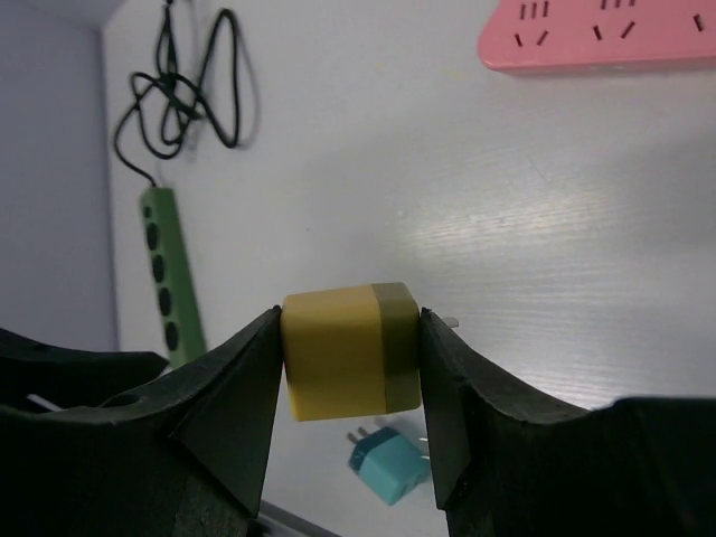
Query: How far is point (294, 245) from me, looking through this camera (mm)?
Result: 427mm
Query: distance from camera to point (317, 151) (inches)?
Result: 15.8in
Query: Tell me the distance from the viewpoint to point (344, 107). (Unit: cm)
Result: 37.9cm
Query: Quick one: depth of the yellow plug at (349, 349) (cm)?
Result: 13.8cm
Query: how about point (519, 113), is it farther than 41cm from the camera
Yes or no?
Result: no
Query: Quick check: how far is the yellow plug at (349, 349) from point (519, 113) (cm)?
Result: 21.3cm
